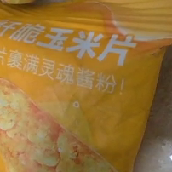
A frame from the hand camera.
The camera sees the point at x=117, y=75 at a depth of 0.086 meters.
The camera sees the yellow packet at x=39, y=123 at a depth of 0.098 meters.
From the lens, the point at x=19, y=53 is about 0.097 meters away.
The point at x=13, y=123 sits 0.103 meters from the camera.
The point at x=108, y=151 appears at a camera distance of 0.094 meters.
distance from the point at x=65, y=57 to the yellow packet at x=39, y=123 is roughly 0.021 meters
